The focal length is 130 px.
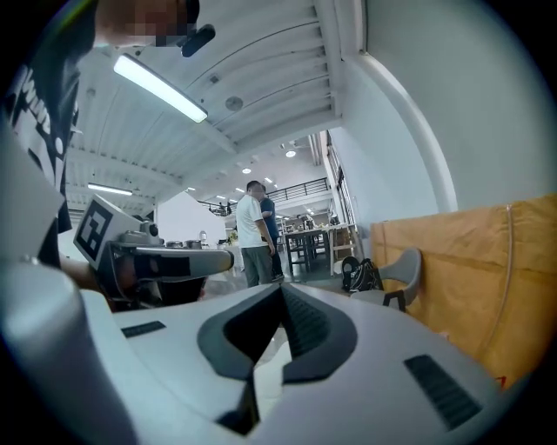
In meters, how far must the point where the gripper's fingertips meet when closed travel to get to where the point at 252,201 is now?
1.492

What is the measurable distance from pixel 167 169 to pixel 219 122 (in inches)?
71.49

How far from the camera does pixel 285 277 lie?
7.391ft

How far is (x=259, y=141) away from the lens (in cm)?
212.2

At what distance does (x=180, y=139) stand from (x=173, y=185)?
1.634 meters

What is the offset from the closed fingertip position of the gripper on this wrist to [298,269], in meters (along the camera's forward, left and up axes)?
(2.405, -0.388, -0.975)

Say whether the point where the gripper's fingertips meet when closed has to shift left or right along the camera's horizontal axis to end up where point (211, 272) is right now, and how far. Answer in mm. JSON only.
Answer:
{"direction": "left", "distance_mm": 60}

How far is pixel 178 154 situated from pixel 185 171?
0.708m

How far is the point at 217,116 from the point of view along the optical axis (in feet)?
5.037

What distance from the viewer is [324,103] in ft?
5.288

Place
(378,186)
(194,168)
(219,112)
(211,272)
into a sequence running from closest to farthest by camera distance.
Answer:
(211,272) → (378,186) → (219,112) → (194,168)

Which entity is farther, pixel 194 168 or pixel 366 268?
pixel 194 168

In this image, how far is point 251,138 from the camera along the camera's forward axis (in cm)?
217.3

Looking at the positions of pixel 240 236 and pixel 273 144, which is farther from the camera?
pixel 273 144

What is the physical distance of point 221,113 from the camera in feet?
4.963

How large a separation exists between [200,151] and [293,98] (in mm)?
1948

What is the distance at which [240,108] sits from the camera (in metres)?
1.185

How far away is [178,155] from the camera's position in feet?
6.829

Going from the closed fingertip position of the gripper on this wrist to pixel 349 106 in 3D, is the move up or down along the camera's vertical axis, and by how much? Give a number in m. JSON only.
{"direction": "up", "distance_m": 1.510}

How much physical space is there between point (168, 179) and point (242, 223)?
8.924 feet

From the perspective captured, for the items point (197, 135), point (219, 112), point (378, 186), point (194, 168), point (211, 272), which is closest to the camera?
point (211, 272)

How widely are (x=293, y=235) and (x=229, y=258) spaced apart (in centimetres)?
243.8

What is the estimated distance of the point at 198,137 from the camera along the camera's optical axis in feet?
6.025

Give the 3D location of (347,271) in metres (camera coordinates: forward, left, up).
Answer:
(1.635, -0.943, -0.739)

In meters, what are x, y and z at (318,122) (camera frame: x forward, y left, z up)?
(1.794, -0.629, 1.549)

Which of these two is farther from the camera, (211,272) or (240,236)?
(240,236)

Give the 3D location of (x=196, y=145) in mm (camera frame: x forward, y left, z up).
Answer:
(2002, 1551, 1359)
